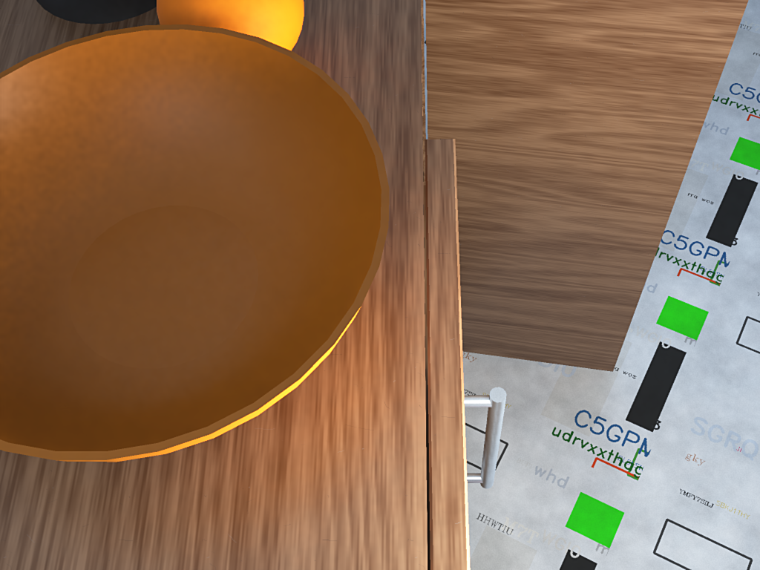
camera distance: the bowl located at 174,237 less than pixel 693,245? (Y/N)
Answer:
Y
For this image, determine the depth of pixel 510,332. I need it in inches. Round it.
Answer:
About 39 inches.
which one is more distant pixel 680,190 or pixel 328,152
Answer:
Pixel 680,190, by depth.
